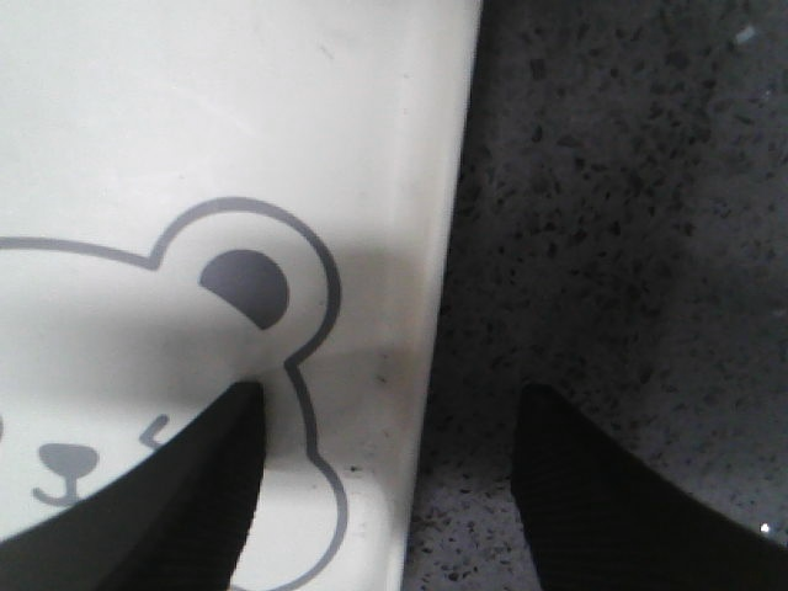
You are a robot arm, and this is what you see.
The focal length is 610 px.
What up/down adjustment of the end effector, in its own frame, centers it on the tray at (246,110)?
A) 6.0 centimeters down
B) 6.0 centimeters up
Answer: B) 6.0 centimeters up
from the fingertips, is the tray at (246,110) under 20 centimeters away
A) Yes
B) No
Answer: A) Yes
